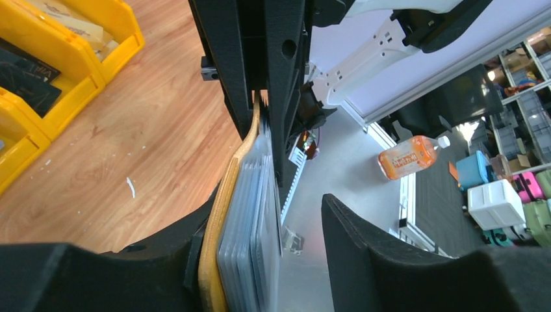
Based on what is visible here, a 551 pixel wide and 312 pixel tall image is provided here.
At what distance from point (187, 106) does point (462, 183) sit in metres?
3.92

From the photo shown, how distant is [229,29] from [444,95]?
273.3cm

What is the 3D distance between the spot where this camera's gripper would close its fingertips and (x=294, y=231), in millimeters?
457

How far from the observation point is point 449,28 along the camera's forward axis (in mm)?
381

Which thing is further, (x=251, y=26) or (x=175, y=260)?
(x=251, y=26)

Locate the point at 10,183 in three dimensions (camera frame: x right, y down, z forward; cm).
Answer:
(-33.0, 3.0, 34.0)

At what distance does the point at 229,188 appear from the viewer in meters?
0.11

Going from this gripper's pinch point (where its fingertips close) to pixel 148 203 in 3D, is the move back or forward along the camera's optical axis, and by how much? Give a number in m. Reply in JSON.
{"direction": "forward", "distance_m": 0.280}

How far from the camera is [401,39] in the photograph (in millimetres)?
437

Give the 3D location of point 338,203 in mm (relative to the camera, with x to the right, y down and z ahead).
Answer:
(25, 19, 119)

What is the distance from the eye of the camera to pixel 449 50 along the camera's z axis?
72.0 cm

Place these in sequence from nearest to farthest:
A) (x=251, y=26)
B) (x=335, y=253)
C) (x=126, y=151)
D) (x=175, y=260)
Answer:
(x=175, y=260), (x=335, y=253), (x=251, y=26), (x=126, y=151)

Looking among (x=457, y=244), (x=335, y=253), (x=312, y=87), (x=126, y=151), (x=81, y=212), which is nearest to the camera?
(x=335, y=253)

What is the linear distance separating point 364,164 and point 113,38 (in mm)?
696

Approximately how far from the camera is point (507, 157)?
3877mm

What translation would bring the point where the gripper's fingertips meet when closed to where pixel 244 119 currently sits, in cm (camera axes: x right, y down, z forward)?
(-2.0, -4.0, 0.9)

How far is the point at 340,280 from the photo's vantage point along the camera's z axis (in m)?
0.09

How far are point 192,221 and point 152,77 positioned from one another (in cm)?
49.8

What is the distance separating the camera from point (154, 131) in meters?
0.48

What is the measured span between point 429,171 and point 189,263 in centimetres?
350.6

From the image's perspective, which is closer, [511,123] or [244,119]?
[244,119]

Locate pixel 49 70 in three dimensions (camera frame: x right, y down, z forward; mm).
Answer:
(-336, -129, 404)

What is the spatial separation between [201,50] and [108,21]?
19.1 cm

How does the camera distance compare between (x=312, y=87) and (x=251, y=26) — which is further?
(x=312, y=87)

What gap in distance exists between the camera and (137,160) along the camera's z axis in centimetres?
44.4

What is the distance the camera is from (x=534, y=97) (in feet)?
13.34

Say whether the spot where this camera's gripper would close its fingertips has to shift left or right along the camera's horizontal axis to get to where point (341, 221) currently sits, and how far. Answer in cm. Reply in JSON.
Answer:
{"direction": "right", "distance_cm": 2.2}
